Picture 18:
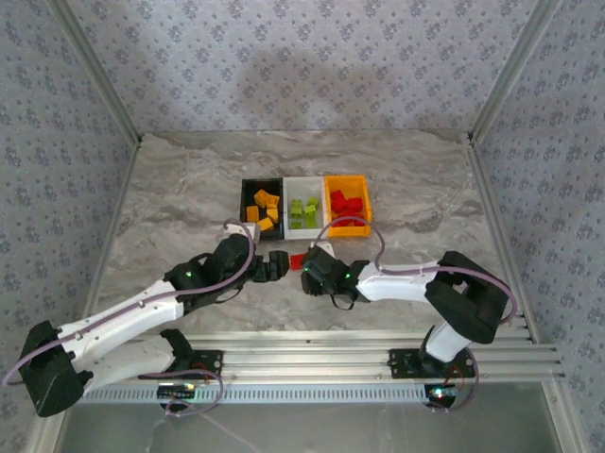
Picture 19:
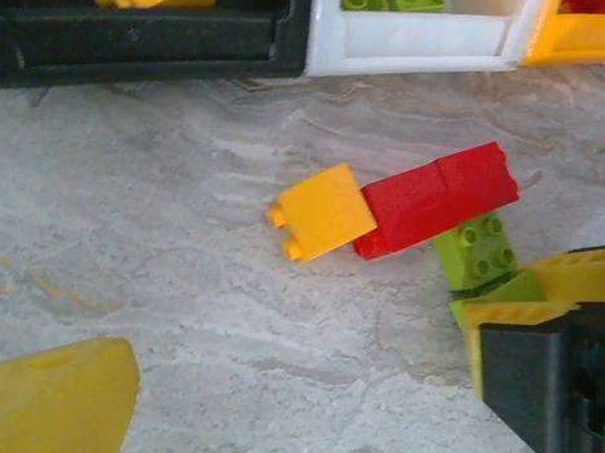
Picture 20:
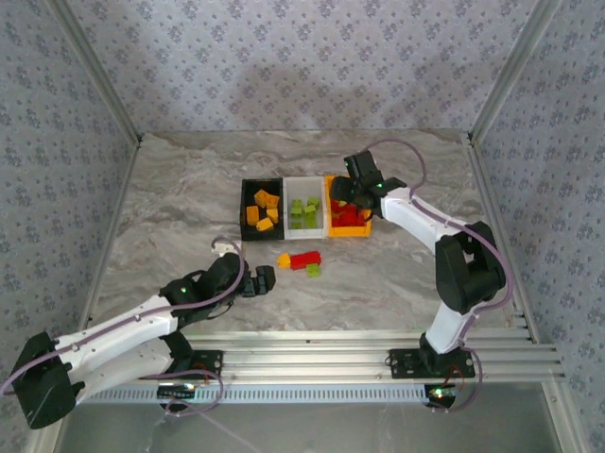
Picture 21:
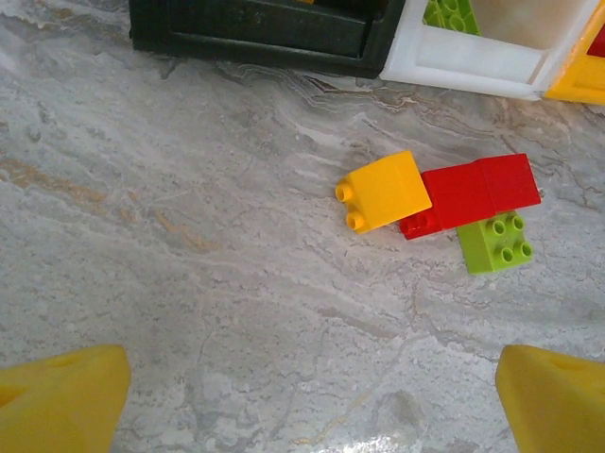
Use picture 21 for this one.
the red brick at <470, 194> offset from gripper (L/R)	8 centimeters right
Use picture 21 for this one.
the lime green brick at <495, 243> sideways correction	11 centimeters right
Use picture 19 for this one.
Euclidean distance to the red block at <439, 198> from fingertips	14 centimeters
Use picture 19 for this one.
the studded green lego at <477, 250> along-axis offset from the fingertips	14 centimeters
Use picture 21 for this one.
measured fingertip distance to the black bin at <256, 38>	14 centimeters
